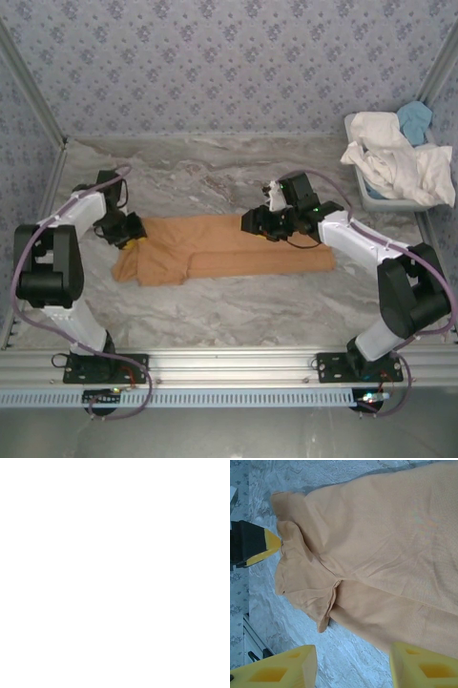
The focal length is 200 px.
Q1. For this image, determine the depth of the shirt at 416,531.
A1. 19.7 cm

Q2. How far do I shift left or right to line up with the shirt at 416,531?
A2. 6.5 cm to the right

